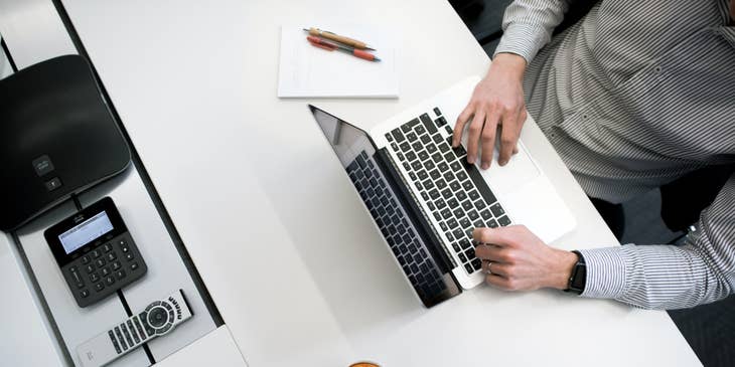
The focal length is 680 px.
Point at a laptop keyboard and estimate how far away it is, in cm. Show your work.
Position in the image: (446, 184)
Edge pixels: (412, 120), (480, 266)
Size in pixels = √((480 − 412)² + (266 − 120)²) = 161 px
Actual size ≈ 26.5 cm
Distance from the camera = focal length × actual size ÷ size in pixels = 680 × 26.5 ÷ 161 = 111.9 cm
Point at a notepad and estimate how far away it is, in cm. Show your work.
Position in the image: (336, 65)
Edge pixels: (280, 64), (396, 67)
Size in pixels = √((396 − 280)² + (67 − 64)²) = 116 px
Actual size ≈ 20.5 cm
Distance from the camera = focal length × actual size ÷ size in pixels = 680 × 20.5 ÷ 116 = 120.2 cm
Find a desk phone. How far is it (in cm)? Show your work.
Position in the image: (96, 252)
Edge pixels: (81, 210), (109, 295)
Size in pixels = √((109 − 81)² + (295 − 210)²) = 89 px
Actual size ≈ 14.6 cm
Distance from the camera = focal length × actual size ÷ size in pixels = 680 × 14.6 ÷ 89 = 111.6 cm
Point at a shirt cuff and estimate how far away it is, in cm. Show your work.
Position in the image: (523, 40)
Edge pixels: (497, 45), (550, 35)
Size in pixels = √((550 − 497)² + (45 − 35)²) = 54 px
Actual size ≈ 9.8 cm
Distance from the camera = focal length × actual size ÷ size in pixels = 680 × 9.8 ÷ 54 = 123.4 cm
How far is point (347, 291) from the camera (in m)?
1.09
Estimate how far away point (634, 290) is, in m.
1.07
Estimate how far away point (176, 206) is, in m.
1.13
